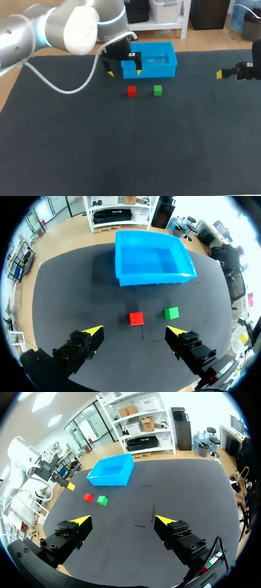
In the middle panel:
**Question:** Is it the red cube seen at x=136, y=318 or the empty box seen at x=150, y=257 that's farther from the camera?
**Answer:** the empty box

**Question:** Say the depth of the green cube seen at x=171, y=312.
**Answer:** approximately 20.8cm

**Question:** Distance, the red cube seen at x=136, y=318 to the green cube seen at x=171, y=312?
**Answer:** approximately 9.4cm

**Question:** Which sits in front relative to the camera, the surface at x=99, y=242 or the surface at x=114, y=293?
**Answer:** the surface at x=114, y=293

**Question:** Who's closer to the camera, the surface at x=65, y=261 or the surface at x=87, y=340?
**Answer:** the surface at x=87, y=340

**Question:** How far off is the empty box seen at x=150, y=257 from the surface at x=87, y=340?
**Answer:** approximately 29.0cm

